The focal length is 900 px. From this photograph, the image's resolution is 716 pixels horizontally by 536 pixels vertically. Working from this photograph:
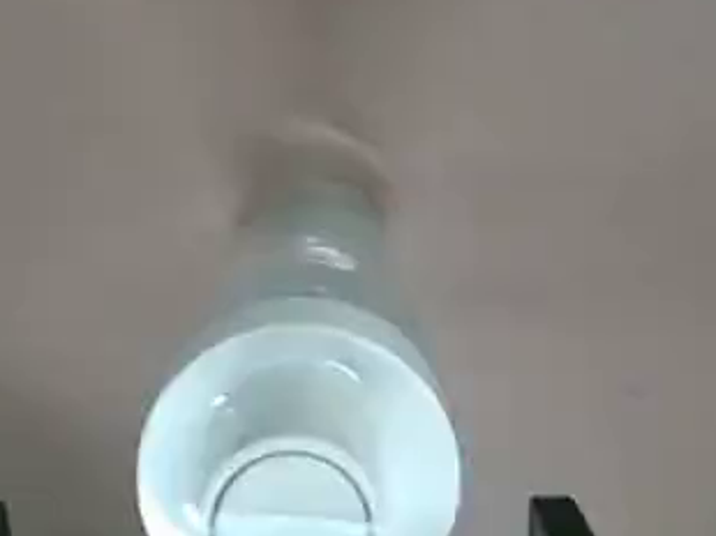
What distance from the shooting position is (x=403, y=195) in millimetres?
381

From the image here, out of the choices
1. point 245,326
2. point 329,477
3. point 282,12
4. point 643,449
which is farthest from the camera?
point 643,449

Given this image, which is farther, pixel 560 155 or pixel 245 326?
pixel 560 155

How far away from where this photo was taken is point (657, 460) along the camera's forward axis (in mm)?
411

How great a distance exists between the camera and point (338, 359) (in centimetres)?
16.3

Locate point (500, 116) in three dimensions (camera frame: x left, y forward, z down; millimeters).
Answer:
(-60, 375, -64)

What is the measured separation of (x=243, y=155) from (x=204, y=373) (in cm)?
22.1

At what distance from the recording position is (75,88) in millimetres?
365

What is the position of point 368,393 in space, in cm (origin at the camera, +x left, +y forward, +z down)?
(-0.2, 16.2, 2.2)

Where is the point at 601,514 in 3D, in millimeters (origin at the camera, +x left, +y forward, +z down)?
(-109, 416, 110)

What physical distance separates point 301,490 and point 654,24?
0.302 metres

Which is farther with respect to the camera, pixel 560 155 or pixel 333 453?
pixel 560 155

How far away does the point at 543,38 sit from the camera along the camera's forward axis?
369mm

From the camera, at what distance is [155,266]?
1.256ft

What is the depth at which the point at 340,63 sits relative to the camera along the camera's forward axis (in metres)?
0.368

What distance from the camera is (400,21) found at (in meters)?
0.365

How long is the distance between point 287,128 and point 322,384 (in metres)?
0.231

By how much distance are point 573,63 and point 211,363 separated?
26.0 cm

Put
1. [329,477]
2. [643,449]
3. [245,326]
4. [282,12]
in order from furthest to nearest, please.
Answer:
1. [643,449]
2. [282,12]
3. [245,326]
4. [329,477]

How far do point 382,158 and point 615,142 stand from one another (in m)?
0.099

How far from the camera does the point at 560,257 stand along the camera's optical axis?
1.278 ft

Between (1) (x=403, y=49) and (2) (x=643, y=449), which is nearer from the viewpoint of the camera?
(1) (x=403, y=49)

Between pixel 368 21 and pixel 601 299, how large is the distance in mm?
156
